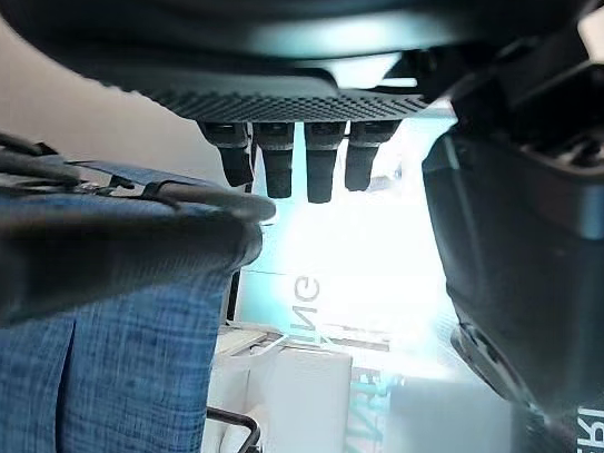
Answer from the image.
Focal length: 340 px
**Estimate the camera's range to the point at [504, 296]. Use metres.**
0.066 m

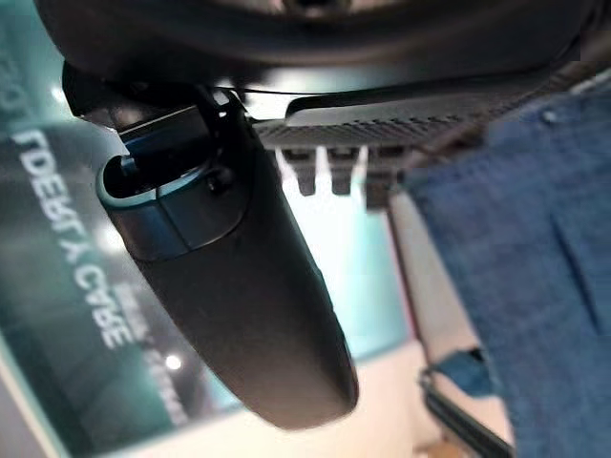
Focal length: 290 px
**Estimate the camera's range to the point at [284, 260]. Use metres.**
0.063 m

